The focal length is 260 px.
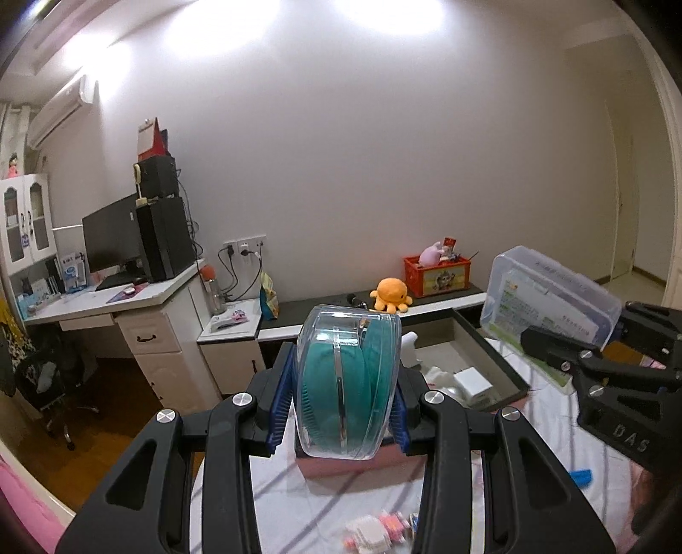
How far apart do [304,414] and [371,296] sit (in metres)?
1.228

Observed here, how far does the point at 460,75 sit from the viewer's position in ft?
3.578

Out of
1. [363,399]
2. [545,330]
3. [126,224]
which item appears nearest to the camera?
[363,399]

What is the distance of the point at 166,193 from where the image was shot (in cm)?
100.0

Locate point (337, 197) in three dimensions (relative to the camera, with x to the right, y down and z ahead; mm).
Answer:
(17, -424, 1303)

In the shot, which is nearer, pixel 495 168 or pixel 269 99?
pixel 269 99

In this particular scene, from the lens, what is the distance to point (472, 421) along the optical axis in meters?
0.068

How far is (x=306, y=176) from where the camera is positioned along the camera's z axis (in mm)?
1252

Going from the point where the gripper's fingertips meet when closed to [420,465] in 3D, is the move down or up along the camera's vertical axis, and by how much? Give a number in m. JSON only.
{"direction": "down", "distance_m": 0.170}

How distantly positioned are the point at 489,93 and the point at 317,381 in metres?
1.891

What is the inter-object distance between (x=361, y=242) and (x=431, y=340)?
1005mm

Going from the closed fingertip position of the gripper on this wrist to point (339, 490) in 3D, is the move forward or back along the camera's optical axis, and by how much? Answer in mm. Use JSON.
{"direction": "forward", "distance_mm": 82}

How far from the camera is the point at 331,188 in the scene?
50.52 inches

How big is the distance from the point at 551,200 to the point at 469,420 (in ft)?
7.127

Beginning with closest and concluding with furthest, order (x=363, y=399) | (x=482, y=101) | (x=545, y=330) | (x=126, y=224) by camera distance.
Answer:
(x=363, y=399) < (x=545, y=330) < (x=126, y=224) < (x=482, y=101)

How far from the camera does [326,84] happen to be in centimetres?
108.9

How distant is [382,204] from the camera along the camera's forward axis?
1335 mm

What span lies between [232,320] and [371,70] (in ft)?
4.895

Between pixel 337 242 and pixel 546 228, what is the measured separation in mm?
1597

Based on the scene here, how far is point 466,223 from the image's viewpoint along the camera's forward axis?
141.3 cm

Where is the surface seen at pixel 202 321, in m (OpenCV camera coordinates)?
(-0.655, 0.203, 1.176)

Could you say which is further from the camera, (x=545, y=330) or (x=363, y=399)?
(x=545, y=330)

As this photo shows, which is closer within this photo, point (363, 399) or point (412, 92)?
point (363, 399)

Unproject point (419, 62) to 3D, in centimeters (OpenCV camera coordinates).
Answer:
(48.8, -125.9, 106.0)

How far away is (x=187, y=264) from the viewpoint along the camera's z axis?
1.178m

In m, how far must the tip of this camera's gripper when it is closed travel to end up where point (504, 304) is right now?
0.106

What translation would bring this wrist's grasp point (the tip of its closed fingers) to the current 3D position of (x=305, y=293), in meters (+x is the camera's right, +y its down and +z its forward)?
(-0.159, 0.036, 1.329)
